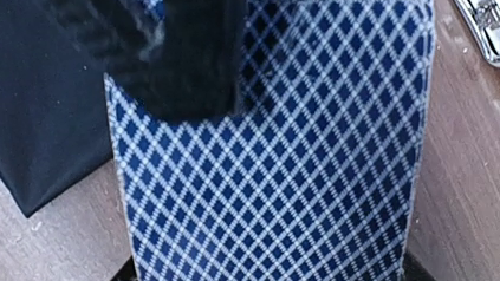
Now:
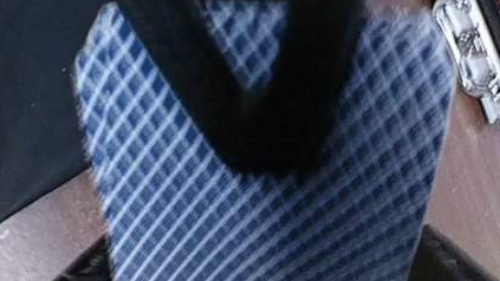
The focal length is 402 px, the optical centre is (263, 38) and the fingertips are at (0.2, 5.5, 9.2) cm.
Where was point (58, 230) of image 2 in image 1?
[88, 220]
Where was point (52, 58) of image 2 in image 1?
[74, 57]
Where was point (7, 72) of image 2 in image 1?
[33, 73]
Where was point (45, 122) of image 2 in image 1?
[71, 116]
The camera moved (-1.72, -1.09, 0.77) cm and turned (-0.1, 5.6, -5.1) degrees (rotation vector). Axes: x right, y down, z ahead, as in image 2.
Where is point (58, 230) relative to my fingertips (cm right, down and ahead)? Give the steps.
Match in image 1: (88, 220)
Lens distortion: too large to triangulate
Depth: about 18.6 cm
Right of the camera: about -11.4 cm
Down from the camera: about 10.7 cm
From the fingertips = (right, down, depth) - fingertips = (-11.4, 10.7, 18.6) - (0.2, 5.5, 9.2) = (-11.6, 5.2, 9.4) cm
If I closed now, would that point be between the fingertips? no
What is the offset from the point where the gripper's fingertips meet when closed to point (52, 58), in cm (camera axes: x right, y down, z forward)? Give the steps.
Match in image 1: (74, 57)
Lens distortion: too large to triangulate
Depth: about 19.7 cm
Right of the camera: about -11.4 cm
Down from the camera: about 1.1 cm
From the fingertips = (right, down, depth) - fingertips = (-11.4, 1.1, 19.7) - (0.2, 5.5, 9.2) = (-11.6, -4.4, 10.5) cm
If I closed now, would that point be between the fingertips? no
